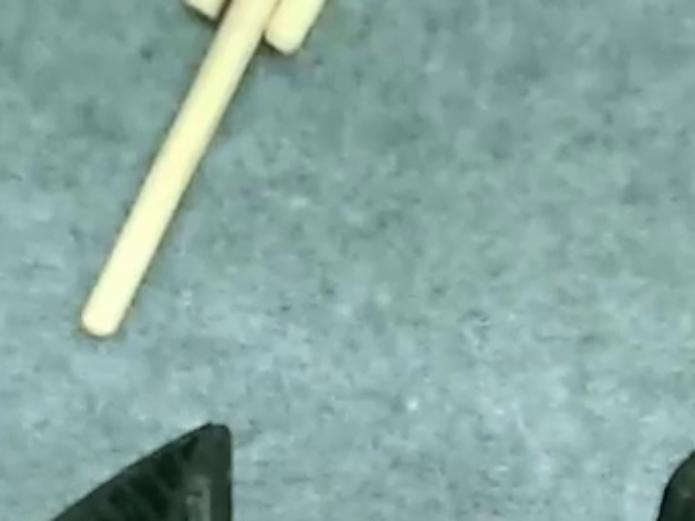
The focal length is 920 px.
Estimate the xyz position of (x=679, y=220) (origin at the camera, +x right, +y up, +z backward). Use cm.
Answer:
(5.9, 0.7, -17.2)

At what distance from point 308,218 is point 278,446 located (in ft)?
0.140

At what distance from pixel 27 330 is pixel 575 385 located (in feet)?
0.330

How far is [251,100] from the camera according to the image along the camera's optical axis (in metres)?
0.161

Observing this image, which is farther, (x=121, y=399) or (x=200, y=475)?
(x=121, y=399)

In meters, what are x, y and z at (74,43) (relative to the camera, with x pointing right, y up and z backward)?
(-0.047, 0.037, -0.157)

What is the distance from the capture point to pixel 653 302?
0.568 ft

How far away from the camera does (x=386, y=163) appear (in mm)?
165

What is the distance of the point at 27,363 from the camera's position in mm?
163

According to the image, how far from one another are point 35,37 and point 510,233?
90 mm

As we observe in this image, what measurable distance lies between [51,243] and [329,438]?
6.2 cm

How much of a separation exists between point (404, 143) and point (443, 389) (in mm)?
46

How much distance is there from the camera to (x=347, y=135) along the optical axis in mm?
164

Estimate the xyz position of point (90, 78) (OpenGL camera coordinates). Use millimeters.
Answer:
(-45, 32, -158)

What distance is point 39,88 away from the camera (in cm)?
15.7

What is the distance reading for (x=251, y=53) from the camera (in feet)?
0.522

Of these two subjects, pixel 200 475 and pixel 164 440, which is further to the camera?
pixel 164 440

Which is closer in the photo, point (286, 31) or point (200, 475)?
point (200, 475)

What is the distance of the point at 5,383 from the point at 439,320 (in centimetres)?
8.0

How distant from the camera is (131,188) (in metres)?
0.161

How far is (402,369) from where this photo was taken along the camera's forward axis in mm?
170
